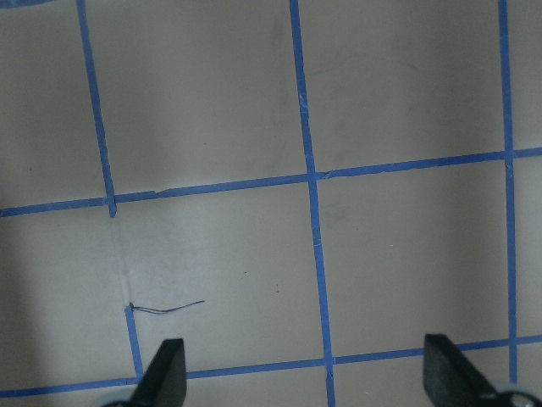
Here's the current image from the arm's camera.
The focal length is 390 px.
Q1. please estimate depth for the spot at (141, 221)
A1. 48.6 centimetres

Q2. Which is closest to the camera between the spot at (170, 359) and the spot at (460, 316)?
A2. the spot at (170, 359)

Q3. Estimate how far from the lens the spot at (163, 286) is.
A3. 49.8 centimetres

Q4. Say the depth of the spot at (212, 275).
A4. 49.6 centimetres

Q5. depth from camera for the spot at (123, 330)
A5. 50.6 centimetres

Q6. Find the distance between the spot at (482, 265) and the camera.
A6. 49.3 centimetres

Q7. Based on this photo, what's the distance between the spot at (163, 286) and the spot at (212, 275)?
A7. 6.4 centimetres

